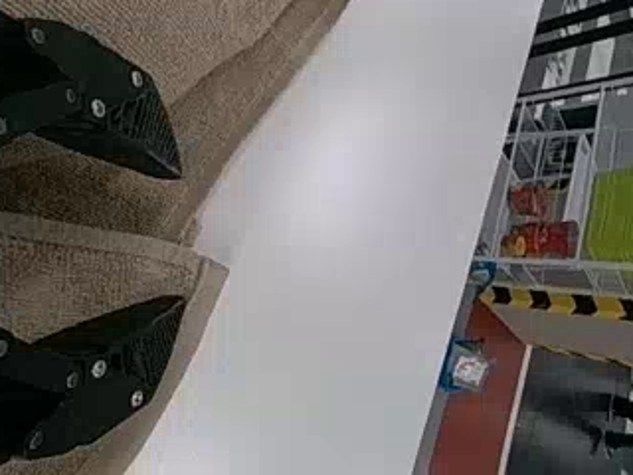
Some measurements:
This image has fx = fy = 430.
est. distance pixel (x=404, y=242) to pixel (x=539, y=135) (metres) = 1.8
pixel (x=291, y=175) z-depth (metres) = 0.3
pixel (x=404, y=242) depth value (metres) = 0.4
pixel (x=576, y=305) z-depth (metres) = 1.9
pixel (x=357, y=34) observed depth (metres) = 0.3
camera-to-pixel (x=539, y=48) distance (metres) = 2.1
